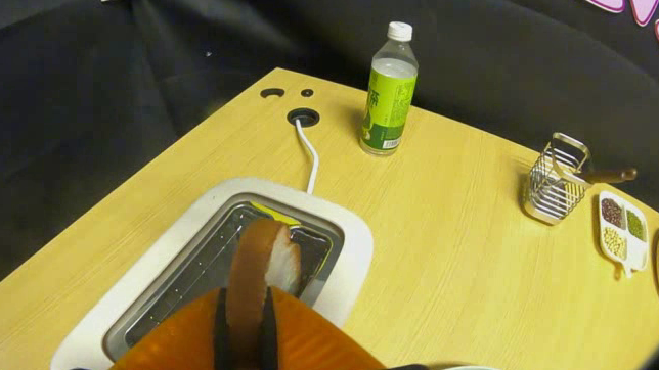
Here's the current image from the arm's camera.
> depth from camera for the bench at pixel x=455, y=260
In meters, please.
0.366
> depth from camera for pixel x=102, y=63
In meters, please.
0.539
> depth from camera for pixel x=388, y=60
In meters, please.
0.387
> depth from camera for pixel x=287, y=324
In meters, please.
0.110
> depth from camera for pixel x=256, y=325
In meters, please.
0.108
> depth from camera for pixel x=380, y=110
In meters, please.
0.440
> From the viewpoint of this shot, is pixel x=391, y=60 under 0.25 m away? True or false?
False.
